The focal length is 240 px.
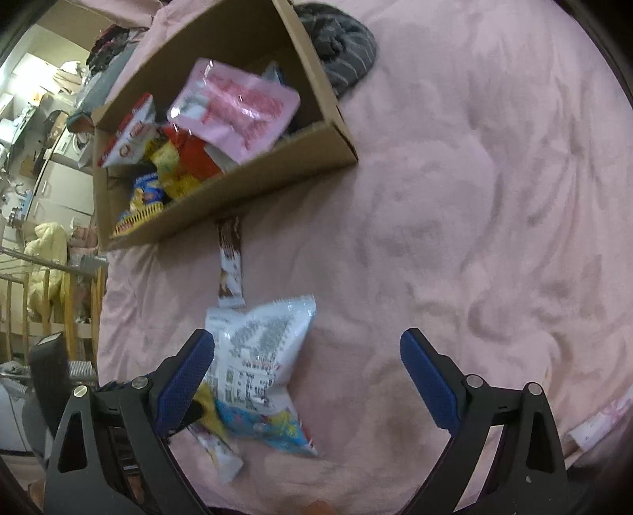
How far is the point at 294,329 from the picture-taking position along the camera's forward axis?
147mm

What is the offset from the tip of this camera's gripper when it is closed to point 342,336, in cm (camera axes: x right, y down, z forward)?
(2.4, 1.5, 3.6)

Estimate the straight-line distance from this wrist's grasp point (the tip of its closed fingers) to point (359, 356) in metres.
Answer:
0.051

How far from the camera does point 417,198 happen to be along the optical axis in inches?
6.27

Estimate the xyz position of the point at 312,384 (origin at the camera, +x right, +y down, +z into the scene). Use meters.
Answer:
(0.004, 0.089, 0.166)

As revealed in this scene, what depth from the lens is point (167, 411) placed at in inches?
2.40

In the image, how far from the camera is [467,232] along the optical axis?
0.138 meters

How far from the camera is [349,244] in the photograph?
0.580 feet

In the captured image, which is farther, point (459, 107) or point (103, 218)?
point (103, 218)

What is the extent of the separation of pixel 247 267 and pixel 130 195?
21.1cm

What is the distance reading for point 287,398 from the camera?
5.62 inches

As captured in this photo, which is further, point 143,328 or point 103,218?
point 143,328

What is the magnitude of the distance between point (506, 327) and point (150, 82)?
408 millimetres

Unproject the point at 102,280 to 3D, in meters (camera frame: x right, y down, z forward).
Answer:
(-1.283, 0.103, 1.132)

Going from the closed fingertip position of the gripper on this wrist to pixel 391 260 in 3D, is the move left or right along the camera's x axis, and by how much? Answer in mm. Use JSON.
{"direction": "right", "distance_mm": 56}

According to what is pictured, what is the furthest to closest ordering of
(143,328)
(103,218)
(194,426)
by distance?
(143,328) → (103,218) → (194,426)

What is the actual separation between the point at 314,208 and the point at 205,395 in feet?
0.573

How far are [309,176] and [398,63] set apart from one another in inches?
6.71

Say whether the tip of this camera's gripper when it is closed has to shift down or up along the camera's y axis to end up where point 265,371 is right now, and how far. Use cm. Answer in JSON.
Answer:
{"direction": "down", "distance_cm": 2.7}

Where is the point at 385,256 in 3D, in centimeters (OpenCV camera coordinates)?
(5.4, -0.5, 16.3)

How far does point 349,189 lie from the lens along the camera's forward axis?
185 mm

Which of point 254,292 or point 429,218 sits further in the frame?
point 254,292

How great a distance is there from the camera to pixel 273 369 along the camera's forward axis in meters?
0.134

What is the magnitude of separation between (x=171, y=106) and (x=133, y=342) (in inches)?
12.26

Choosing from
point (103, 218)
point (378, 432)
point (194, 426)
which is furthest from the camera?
point (103, 218)

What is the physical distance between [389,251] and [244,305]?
0.128m

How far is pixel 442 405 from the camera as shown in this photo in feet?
0.214
